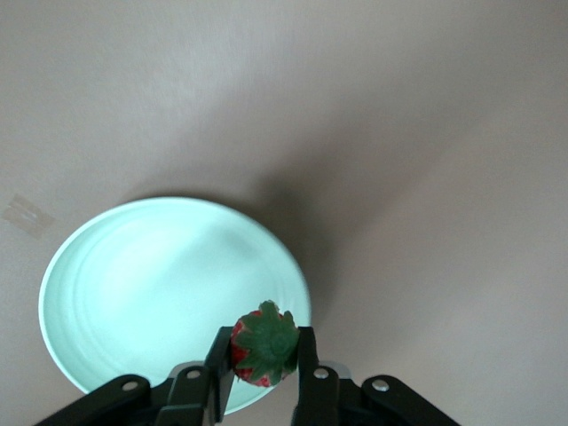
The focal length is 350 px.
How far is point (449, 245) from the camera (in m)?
0.296
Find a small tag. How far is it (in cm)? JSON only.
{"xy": [27, 216], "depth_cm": 24.9}
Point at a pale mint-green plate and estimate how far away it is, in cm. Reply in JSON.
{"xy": [143, 286], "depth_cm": 26.9}
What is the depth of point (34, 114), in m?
0.229
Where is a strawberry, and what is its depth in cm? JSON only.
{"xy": [264, 335], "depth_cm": 13.9}
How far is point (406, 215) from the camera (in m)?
0.283
